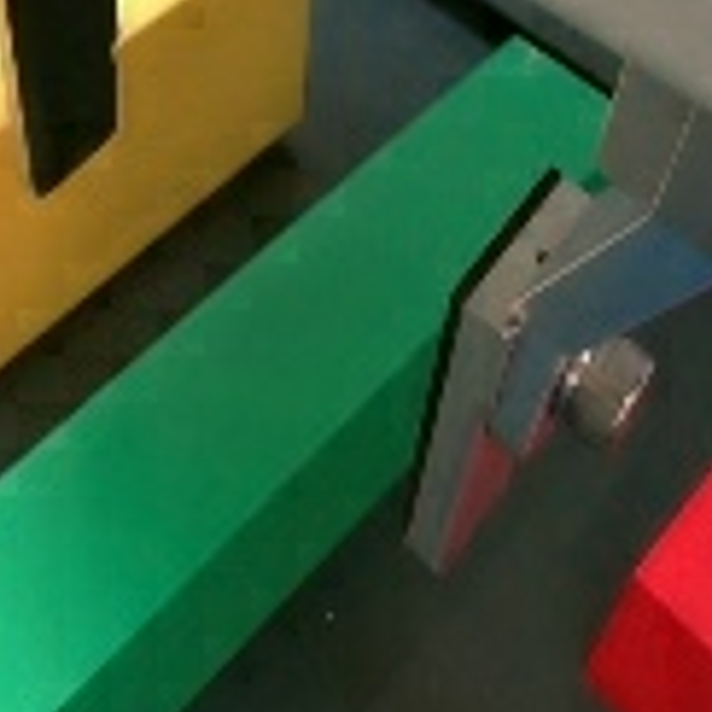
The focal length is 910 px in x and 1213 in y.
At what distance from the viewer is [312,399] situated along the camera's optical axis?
0.184 m

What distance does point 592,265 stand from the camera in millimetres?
114

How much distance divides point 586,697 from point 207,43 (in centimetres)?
14.6

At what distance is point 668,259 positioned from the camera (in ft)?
0.358

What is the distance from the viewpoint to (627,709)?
0.196m

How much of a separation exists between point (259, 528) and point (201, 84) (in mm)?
102

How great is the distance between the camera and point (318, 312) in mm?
196

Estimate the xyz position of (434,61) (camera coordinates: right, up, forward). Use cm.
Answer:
(2.4, 7.0, 31.0)

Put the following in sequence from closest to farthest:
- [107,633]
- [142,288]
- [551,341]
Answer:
[551,341] < [107,633] < [142,288]

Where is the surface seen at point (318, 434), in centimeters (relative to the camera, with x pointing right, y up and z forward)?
(-0.8, -1.2, 17.9)

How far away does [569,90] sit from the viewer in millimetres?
245

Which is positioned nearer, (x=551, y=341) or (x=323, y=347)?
(x=551, y=341)

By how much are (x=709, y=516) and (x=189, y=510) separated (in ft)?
0.332

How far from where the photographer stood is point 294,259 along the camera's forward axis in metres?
0.203

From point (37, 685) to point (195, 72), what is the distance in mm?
131

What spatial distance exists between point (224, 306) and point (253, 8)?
0.248 ft

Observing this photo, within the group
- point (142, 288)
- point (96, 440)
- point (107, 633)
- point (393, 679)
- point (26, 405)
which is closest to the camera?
point (107, 633)

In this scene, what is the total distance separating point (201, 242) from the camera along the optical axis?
0.838 ft

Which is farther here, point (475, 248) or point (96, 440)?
point (475, 248)

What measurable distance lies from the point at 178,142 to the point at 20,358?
5.9 centimetres

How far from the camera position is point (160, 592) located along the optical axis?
0.514ft

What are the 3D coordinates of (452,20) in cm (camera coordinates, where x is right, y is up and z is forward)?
(3.0, 8.2, 32.2)

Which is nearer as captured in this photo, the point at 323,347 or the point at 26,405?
the point at 323,347
